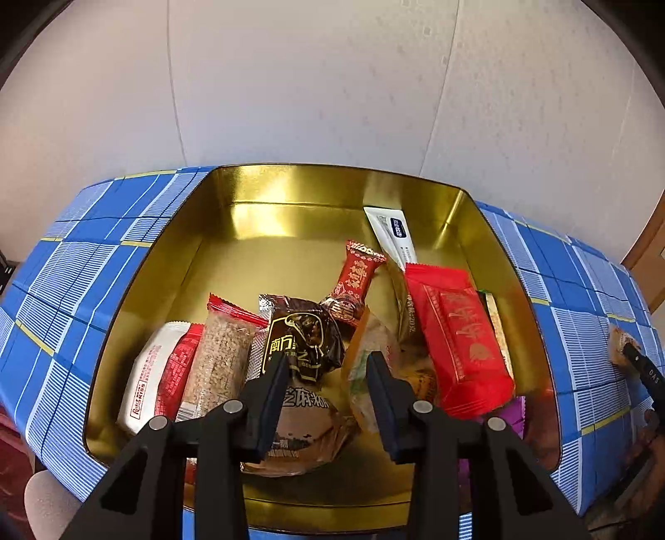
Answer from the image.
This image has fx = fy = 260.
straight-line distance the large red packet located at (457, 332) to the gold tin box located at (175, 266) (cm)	21.4
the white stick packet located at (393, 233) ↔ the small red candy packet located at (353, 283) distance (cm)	8.5
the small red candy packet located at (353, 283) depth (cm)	18.6
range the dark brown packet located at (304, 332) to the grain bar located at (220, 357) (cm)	5.0
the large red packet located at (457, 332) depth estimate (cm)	13.9
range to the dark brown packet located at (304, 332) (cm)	14.5
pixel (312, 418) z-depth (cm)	11.2
